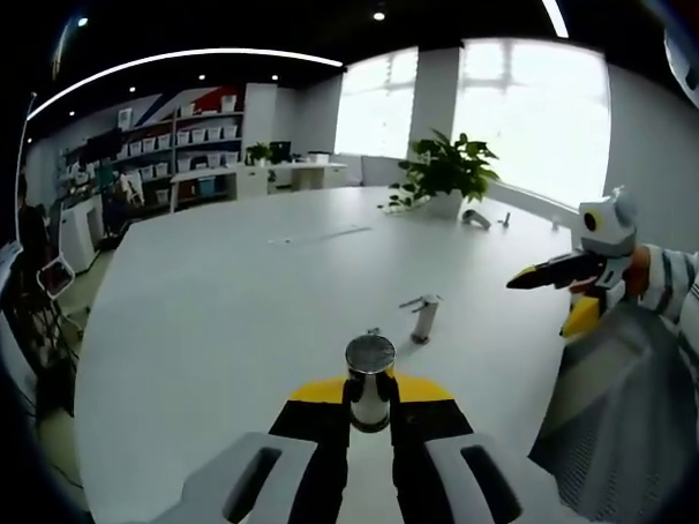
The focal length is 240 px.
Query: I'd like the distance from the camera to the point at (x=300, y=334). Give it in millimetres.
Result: 299 mm
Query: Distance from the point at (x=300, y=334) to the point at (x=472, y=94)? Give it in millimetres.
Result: 2971 mm
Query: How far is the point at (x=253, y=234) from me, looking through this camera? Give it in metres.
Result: 0.602 m
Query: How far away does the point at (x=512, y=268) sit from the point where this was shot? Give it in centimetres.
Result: 52.9 cm
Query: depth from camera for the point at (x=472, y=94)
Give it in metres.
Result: 2.003 m
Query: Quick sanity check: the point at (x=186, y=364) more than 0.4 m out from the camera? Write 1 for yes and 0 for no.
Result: 0
